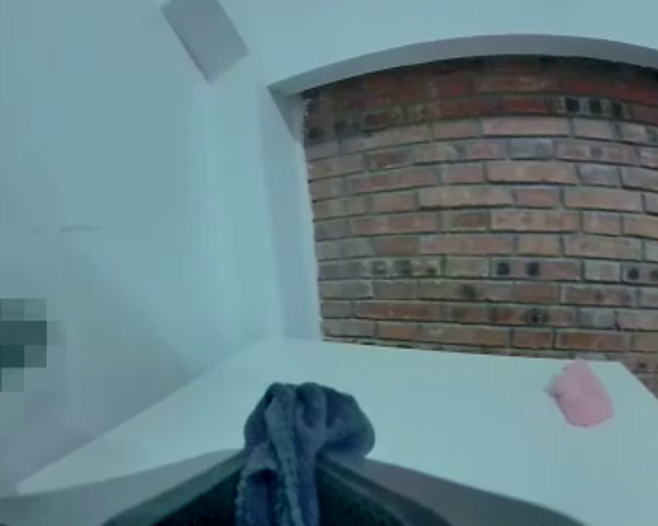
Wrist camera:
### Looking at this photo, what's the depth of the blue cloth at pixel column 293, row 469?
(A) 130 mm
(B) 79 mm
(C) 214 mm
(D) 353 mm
(B) 79 mm

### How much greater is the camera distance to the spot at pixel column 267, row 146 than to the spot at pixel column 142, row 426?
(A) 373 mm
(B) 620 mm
(A) 373 mm

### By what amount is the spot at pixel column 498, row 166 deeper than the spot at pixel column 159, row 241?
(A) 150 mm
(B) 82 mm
(A) 150 mm

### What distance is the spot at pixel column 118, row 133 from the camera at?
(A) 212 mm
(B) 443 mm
(B) 443 mm

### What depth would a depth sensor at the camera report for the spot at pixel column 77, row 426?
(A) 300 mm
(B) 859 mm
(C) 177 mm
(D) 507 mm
(A) 300 mm

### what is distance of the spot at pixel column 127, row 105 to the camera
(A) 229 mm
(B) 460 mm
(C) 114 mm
(B) 460 mm

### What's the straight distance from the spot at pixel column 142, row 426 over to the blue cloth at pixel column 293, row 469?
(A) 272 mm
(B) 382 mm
(B) 382 mm

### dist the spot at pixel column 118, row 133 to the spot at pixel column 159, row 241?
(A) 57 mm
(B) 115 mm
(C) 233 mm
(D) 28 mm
(C) 233 mm

